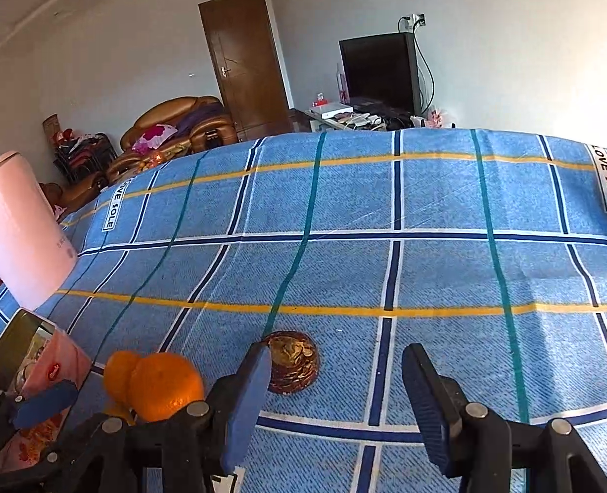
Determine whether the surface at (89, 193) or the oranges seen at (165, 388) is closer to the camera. The oranges seen at (165, 388) is closer.
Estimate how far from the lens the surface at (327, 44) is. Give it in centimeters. That's 227.7 cm.
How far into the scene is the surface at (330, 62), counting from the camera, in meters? About 2.374 m.
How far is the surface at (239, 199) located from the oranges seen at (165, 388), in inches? 8.2 in
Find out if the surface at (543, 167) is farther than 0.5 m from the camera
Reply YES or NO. NO
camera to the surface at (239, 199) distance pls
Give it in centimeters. I'd estimate 30.7 cm.
